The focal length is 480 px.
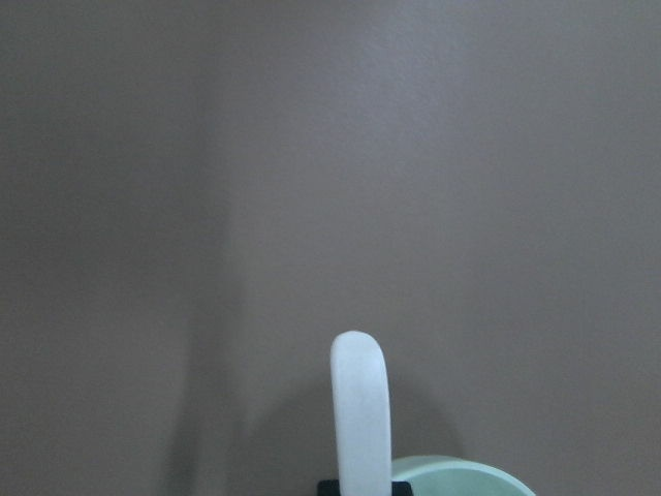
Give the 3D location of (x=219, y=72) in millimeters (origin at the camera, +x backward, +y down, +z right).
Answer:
(-256, -95, -60)

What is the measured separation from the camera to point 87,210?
23.5cm

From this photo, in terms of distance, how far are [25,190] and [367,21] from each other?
0.672ft

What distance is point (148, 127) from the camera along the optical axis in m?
0.245

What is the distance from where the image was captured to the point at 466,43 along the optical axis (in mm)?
299

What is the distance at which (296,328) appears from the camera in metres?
0.257

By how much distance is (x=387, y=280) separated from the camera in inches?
10.74

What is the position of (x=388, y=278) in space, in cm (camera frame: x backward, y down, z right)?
(-27.3, 1.6, 3.3)

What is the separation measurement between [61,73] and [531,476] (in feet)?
1.119

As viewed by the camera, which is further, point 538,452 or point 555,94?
point 555,94

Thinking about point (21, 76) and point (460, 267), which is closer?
point (21, 76)

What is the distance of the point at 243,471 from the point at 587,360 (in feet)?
0.722

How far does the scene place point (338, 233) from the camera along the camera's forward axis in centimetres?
26.7

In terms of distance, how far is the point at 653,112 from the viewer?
0.335 meters

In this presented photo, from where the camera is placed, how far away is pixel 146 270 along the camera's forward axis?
240 millimetres

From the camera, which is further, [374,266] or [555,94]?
[555,94]

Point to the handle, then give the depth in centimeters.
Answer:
(359,412), 13.7 centimeters

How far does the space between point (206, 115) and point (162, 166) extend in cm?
3.6
